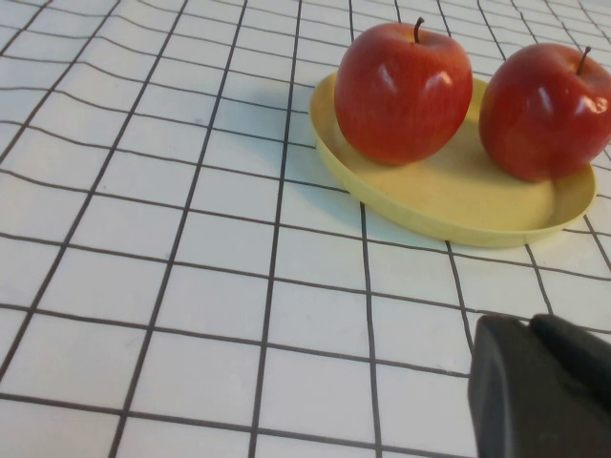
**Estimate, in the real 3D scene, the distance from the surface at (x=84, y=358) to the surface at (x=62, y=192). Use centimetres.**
10.4 centimetres

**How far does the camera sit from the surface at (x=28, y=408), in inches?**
8.3 inches

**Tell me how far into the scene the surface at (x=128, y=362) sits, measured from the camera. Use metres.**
0.231 metres

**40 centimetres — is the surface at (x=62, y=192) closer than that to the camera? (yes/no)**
yes

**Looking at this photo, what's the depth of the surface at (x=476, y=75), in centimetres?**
49.5 centimetres

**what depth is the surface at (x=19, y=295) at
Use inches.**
9.7 inches

